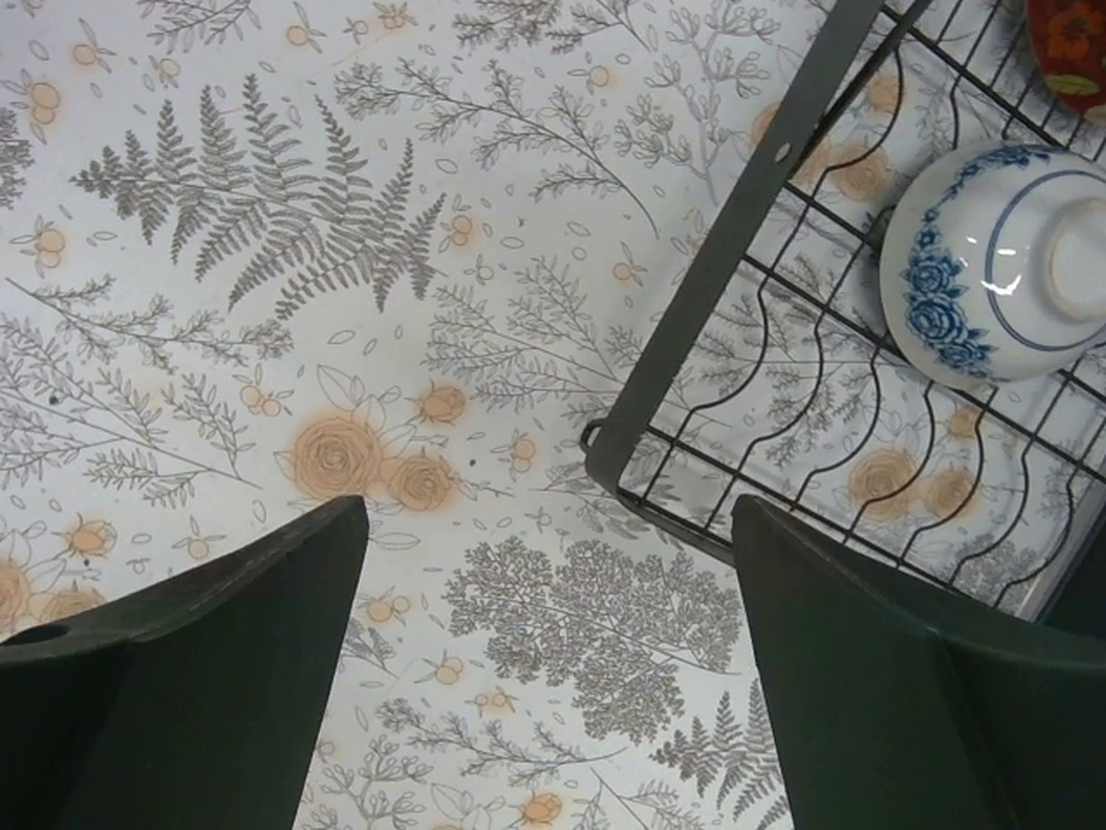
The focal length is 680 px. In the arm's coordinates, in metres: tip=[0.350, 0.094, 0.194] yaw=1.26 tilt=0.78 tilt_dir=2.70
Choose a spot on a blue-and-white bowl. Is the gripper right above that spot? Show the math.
Blue-and-white bowl: at (994, 260)
Going straight down, the gripper lands at: (505, 425)
Gap right in the image ~ 0.201 m
Gap up in the image ~ 0.075 m
Image right, in the arm's axes = (cos(yaw), sin(yaw)) = (cos(1.26), sin(1.26)) = (0.306, 0.952)
Image up, in the arm's axes = (-sin(yaw), cos(yaw)) = (-0.952, 0.306)
Move = gap right * image right + gap up * image up = 0.201 * (0.306, 0.952) + 0.075 * (-0.952, 0.306) = (-0.010, 0.214) m
Target = tip + move = (0.350, 0.094) + (-0.010, 0.214) = (0.340, 0.308) m
Length of the move = sqrt((-0.010)**2 + 0.214**2) = 0.214 m
Lined up (within 0.02 m)? 0.214 >= 0.02, so no
